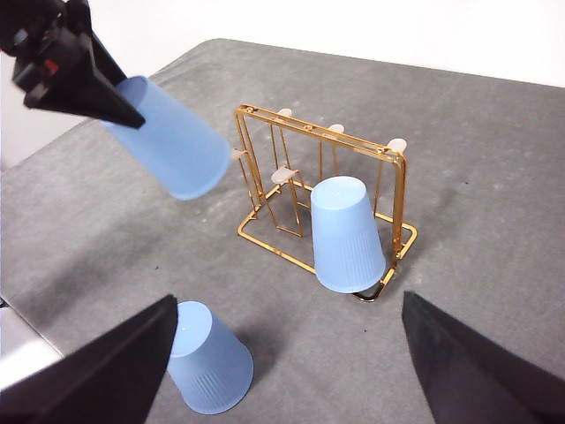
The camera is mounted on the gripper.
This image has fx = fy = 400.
> Work out whether, in its camera frame, the gripper shifts up or down to point straight at the standing cup at column 207, row 357.
down
> Still short of the standing cup at column 207, row 357 after the jaws advance 0.4m straight ahead?
no
> Determine the left-right offset of the standing cup at column 207, row 357 from the fingertips.
left 0.075m
